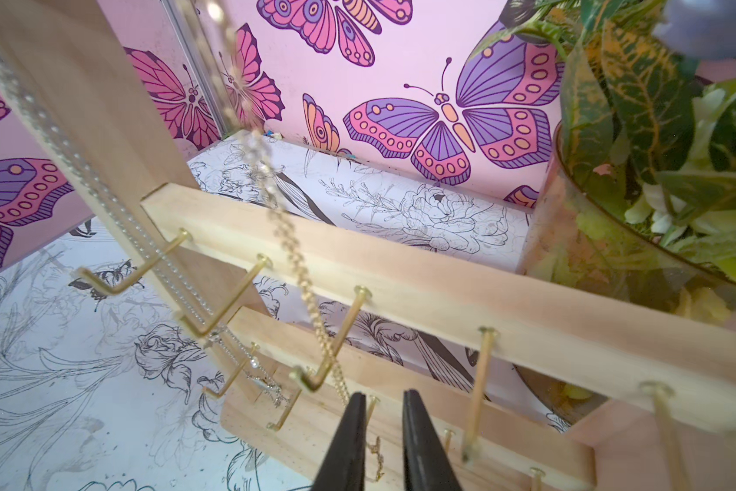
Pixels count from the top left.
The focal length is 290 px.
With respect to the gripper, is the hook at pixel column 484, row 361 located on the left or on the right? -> Should be right.
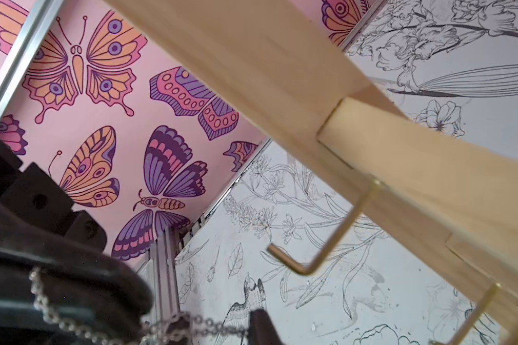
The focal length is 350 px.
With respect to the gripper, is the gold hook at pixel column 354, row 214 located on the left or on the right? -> Should be right.
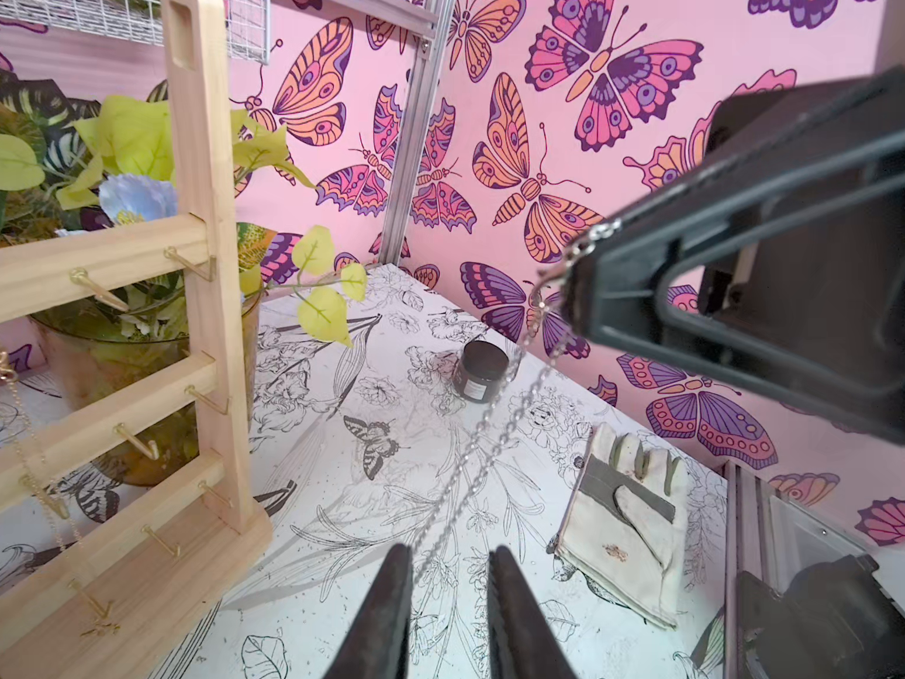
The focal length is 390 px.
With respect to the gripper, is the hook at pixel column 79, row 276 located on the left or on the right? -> Should be left.
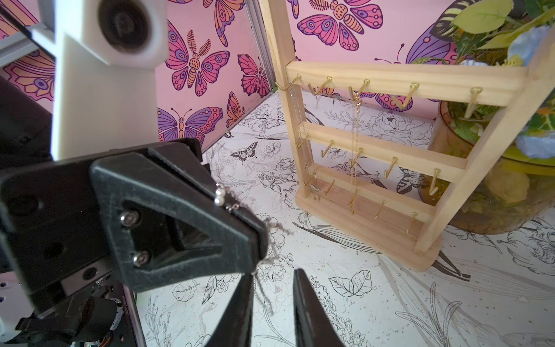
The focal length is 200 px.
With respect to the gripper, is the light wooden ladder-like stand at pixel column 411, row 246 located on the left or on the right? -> Should be right.
